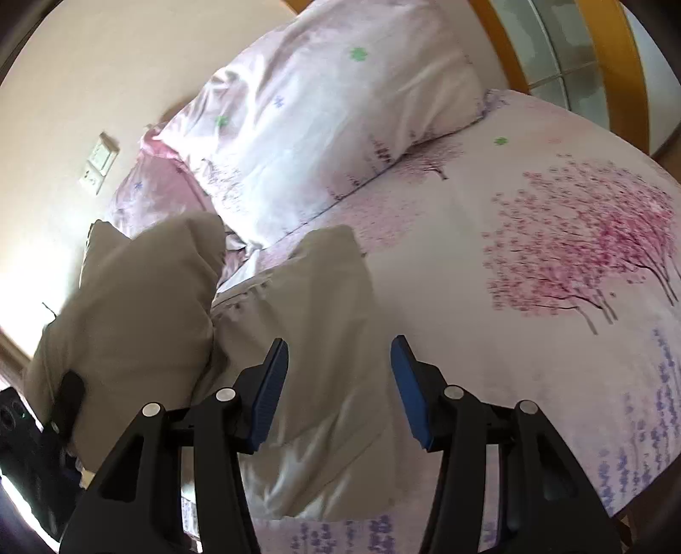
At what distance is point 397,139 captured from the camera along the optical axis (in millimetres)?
344

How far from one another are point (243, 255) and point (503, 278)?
0.48 m

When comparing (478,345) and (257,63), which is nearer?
(478,345)

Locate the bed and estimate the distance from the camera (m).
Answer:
[553, 256], 0.164 m

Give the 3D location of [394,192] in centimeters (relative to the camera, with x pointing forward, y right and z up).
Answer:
(34.7, 7.7, 12.1)

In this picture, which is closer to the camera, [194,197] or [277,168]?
[277,168]

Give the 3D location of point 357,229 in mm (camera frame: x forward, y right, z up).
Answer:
(345, 25, 67)

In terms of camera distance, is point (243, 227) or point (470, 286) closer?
point (470, 286)

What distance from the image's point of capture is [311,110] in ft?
1.00

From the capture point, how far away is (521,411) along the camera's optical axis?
61 millimetres

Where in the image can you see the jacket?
(298, 341)

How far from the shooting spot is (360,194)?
1.287 feet

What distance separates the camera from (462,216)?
0.823 ft

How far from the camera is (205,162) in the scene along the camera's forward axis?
1.293 ft

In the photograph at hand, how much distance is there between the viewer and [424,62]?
0.885ft

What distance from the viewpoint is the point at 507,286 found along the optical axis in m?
0.18

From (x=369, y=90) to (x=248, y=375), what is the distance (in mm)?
362

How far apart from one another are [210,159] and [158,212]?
192 millimetres

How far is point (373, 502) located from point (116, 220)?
70.8 cm
